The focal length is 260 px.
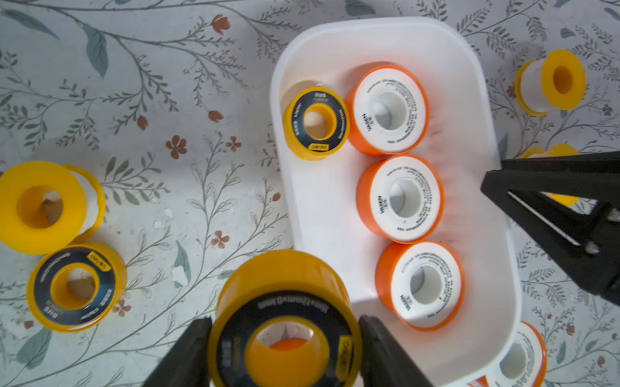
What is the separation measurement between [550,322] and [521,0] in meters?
0.33

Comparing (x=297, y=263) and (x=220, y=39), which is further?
(x=220, y=39)

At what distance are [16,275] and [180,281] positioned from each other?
0.11 metres

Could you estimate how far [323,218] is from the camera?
0.753 feet

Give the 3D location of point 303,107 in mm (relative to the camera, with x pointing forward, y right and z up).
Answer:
(213, -6, 67)

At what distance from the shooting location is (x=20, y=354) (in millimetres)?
178

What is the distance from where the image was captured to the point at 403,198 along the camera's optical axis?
0.24 meters

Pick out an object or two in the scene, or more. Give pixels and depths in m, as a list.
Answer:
- yellow black-faced spool [283,276]: 0.080 m

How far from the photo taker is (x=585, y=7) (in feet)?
1.03

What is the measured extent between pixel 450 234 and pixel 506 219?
5.0 cm

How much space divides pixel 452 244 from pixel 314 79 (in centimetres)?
18.9

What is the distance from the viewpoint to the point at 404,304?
230 mm

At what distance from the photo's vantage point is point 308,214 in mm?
226

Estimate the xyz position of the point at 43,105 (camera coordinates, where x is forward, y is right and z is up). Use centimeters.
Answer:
(17.9, -19.8, 6.1)

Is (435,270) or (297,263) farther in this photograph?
(435,270)

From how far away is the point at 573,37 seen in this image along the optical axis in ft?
1.01

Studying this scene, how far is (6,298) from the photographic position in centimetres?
17.5

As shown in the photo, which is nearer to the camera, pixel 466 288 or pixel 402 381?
pixel 402 381
